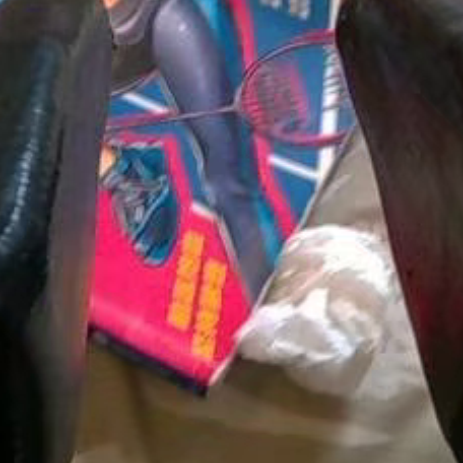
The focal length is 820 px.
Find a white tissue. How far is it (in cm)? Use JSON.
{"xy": [317, 323], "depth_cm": 21.7}
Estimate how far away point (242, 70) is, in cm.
27.0
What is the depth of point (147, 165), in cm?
25.2
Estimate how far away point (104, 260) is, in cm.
23.6
